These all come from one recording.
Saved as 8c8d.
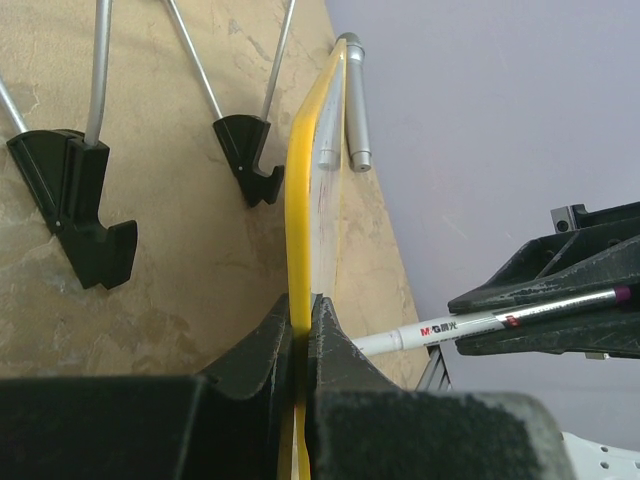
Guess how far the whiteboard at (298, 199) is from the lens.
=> The picture puts the whiteboard at (298, 199) at a depth of 9.2 cm.
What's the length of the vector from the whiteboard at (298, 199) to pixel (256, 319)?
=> The vector from the whiteboard at (298, 199) to pixel (256, 319) has a length of 20.7 cm.
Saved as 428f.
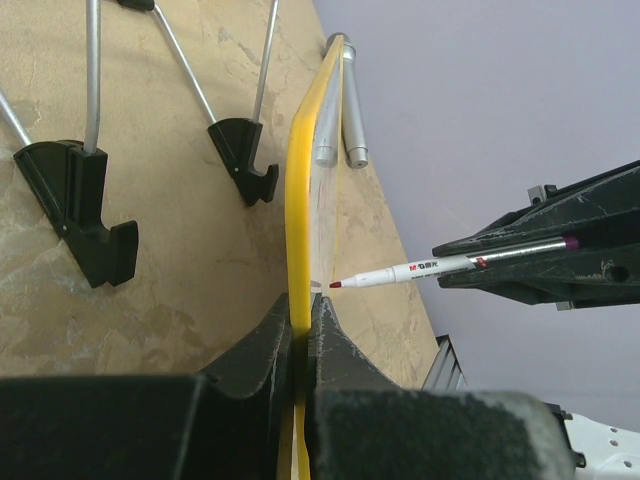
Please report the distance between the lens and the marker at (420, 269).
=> The camera is separated from the marker at (420, 269) by 20.9 cm.
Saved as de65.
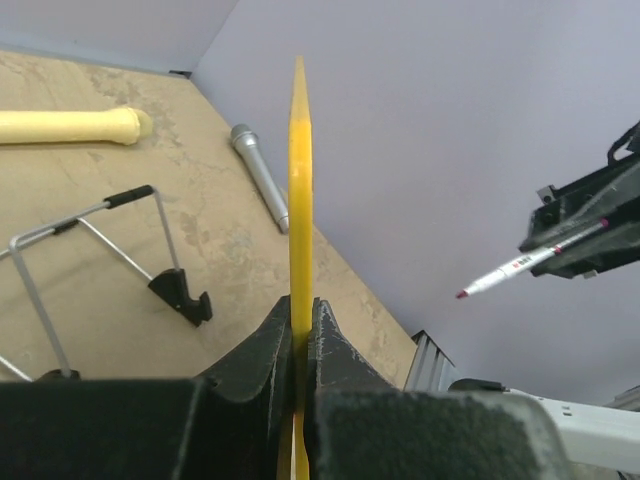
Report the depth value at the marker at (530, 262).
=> The marker at (530, 262) sits 24.8 cm from the camera.
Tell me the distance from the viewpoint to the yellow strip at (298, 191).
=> The depth of the yellow strip at (298, 191) is 9.3 cm.
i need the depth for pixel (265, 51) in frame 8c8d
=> Relative to the camera, pixel (265, 51) in frame 8c8d sits at a depth of 40.8 cm.
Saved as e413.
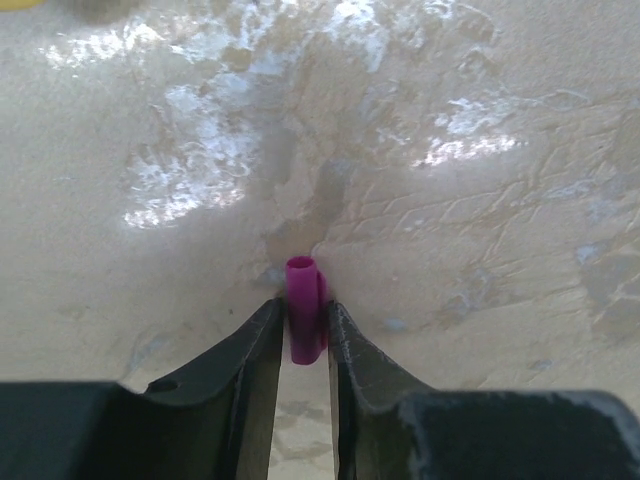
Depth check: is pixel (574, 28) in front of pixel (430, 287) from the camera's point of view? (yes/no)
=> Yes
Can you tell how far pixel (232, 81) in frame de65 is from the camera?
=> The camera is separated from pixel (232, 81) in frame de65 by 81.2 cm.
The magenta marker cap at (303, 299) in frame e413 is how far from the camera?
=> Measured from the camera, the magenta marker cap at (303, 299) in frame e413 is 13.8 cm away.
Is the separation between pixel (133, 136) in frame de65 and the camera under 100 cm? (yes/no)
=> Yes
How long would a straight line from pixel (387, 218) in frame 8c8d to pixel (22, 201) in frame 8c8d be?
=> The distance of pixel (387, 218) in frame 8c8d from pixel (22, 201) in frame 8c8d is about 53.0 cm.
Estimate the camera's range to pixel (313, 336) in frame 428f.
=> From where the picture was taken, pixel (313, 336) in frame 428f is about 10.9 cm away.
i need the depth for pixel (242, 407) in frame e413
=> From the lens, pixel (242, 407) in frame e413 is about 8.5 cm away.
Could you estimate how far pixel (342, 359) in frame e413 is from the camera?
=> The camera's distance to pixel (342, 359) in frame e413 comes out to 9.5 cm.
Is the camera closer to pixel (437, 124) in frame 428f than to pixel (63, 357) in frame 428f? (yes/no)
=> No
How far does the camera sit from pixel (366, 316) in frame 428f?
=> Pixel (366, 316) in frame 428f appears at a camera distance of 45.1 cm.
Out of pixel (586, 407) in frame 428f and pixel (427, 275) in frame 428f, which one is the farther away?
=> As for pixel (586, 407) in frame 428f and pixel (427, 275) in frame 428f, the farther away is pixel (586, 407) in frame 428f.
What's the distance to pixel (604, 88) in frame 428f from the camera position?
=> The camera sees pixel (604, 88) in frame 428f at a depth of 55.0 cm.
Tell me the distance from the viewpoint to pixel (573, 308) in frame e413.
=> The depth at pixel (573, 308) in frame e413 is 15.4 cm.
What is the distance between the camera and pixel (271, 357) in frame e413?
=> Pixel (271, 357) in frame e413 is at a depth of 13.0 cm.
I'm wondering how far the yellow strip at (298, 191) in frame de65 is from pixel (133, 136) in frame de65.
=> Measured point to point, pixel (133, 136) in frame de65 and the yellow strip at (298, 191) in frame de65 are 50.2 cm apart.
